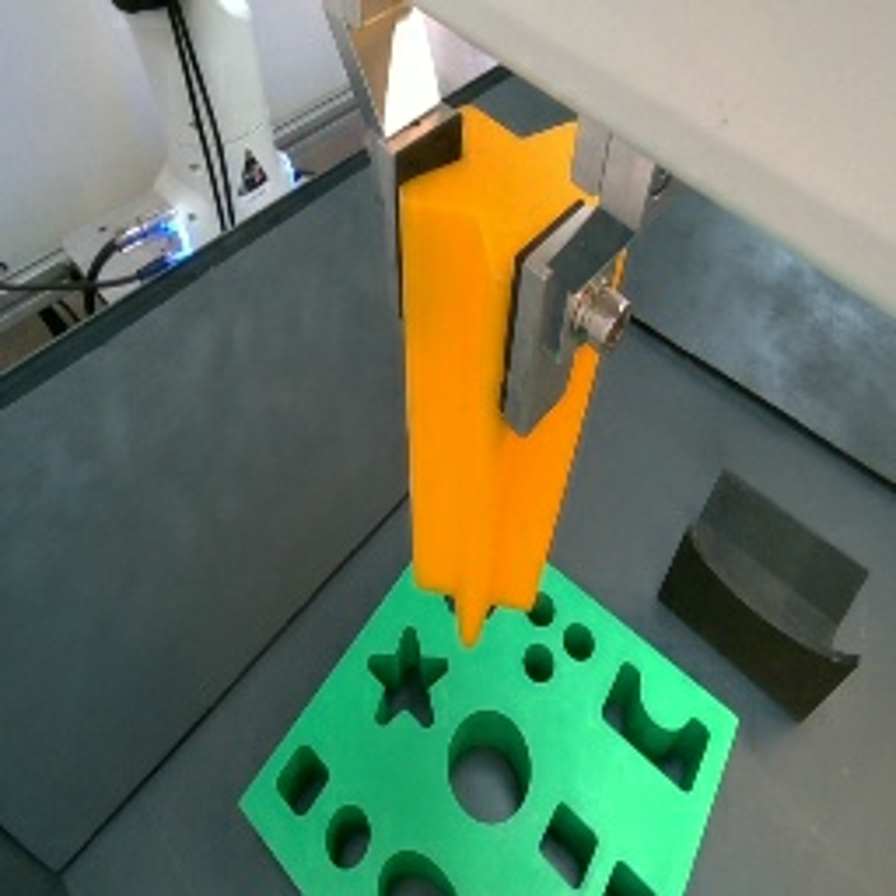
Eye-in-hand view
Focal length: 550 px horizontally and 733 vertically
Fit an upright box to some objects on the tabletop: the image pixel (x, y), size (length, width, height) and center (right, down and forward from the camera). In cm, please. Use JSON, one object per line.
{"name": "black curved block", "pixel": [768, 593], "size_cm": [11.8, 11.0, 6.4], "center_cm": [25.2, 7.7, 43.5]}

